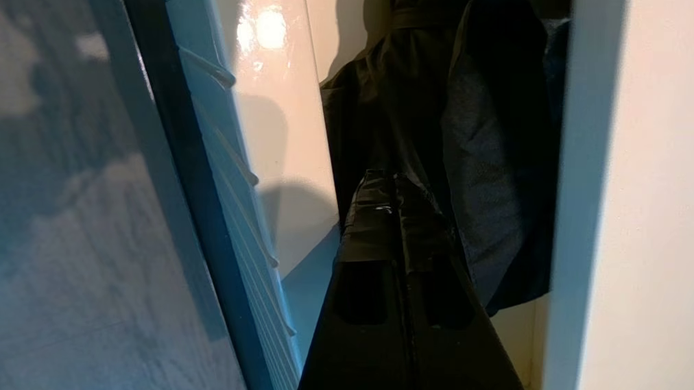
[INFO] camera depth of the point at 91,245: 48.0 cm
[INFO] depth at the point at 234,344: 59.0 cm
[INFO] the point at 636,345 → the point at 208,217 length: 43.7 cm
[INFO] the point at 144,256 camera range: 50.6 cm
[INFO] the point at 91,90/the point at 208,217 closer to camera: the point at 91,90
